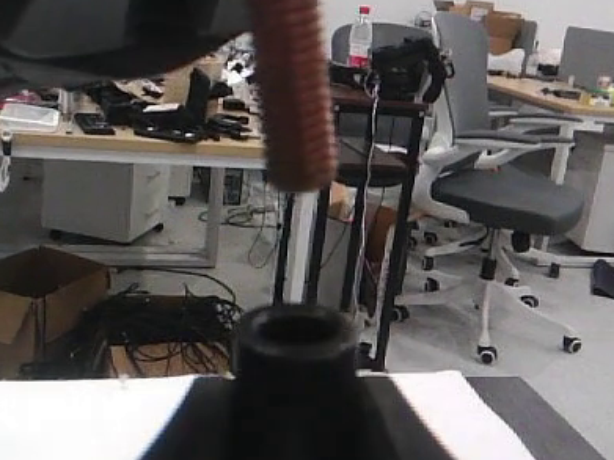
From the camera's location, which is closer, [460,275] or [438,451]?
[438,451]

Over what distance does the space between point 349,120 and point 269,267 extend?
115.7 centimetres

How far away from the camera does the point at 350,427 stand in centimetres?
10.8

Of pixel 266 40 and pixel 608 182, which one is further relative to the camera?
pixel 608 182

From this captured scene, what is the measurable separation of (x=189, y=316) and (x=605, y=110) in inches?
81.14

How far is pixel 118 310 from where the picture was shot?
2.126m

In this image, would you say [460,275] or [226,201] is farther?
[226,201]

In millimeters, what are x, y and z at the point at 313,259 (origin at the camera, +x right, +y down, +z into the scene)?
(18, 87, 2247)

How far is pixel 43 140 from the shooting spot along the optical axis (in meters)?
1.645

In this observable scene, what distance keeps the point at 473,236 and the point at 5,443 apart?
9.121 feet

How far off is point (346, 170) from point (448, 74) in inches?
14.92

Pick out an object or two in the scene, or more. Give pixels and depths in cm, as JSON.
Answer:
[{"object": "black sleeve", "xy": [292, 429], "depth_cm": 10.4}]

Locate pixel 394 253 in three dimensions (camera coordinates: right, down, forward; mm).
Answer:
(277, 74, 2425)

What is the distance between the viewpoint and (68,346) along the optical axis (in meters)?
2.077

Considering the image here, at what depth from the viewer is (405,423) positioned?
0.100m

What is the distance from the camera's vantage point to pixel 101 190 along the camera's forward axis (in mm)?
3089

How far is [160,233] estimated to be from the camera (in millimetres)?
3337

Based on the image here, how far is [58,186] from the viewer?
10.245ft
